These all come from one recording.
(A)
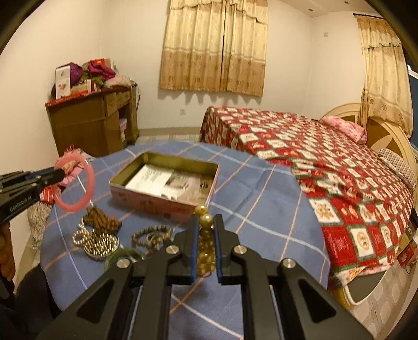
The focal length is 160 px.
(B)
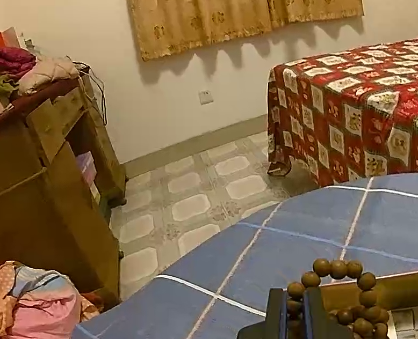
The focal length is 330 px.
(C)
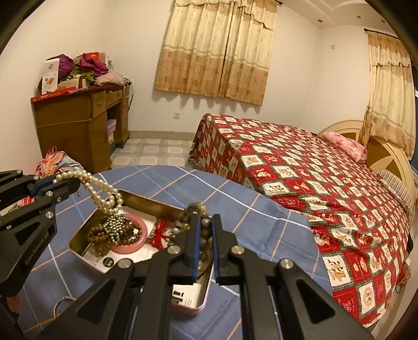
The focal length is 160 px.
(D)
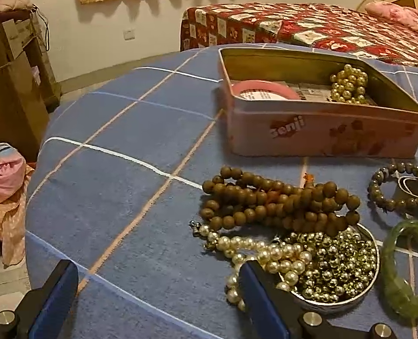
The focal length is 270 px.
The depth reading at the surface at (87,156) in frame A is 103 centimetres.
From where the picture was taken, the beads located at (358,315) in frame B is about 11 centimetres away.
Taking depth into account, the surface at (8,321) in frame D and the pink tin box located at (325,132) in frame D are 22 centimetres apart.
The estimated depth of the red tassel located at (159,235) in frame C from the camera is 25 centimetres.
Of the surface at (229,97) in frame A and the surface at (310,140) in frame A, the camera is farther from the surface at (229,97) in frame A.
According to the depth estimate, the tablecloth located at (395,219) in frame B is 29 centimetres from the camera.
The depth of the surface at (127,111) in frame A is 164 centimetres.
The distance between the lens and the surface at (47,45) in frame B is 179 centimetres.
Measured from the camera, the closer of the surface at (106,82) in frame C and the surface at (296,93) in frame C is the surface at (106,82) in frame C.
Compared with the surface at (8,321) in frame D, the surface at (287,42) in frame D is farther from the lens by 64 centimetres.
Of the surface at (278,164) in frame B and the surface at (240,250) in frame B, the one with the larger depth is the surface at (278,164) in frame B.
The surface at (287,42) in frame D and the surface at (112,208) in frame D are 73 centimetres apart.
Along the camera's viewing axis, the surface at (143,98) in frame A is 194 centimetres out.
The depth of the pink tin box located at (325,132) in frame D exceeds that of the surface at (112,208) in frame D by 4 centimetres.
